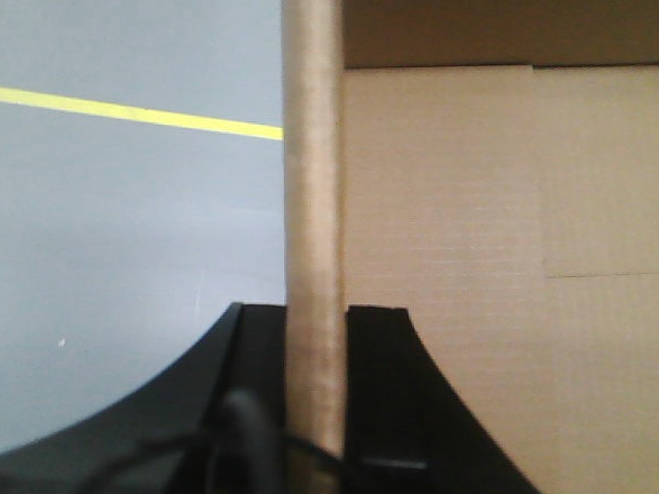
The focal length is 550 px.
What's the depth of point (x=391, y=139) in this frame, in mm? about 317 millimeters
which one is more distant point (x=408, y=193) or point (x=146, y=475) point (x=408, y=193)
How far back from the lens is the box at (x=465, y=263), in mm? about 308 millimeters
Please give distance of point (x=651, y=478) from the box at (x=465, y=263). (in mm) about 154 millimeters
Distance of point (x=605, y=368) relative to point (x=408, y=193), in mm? about 144 millimeters
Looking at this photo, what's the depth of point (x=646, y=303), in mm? about 328 millimeters
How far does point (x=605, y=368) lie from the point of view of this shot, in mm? about 317 millimeters
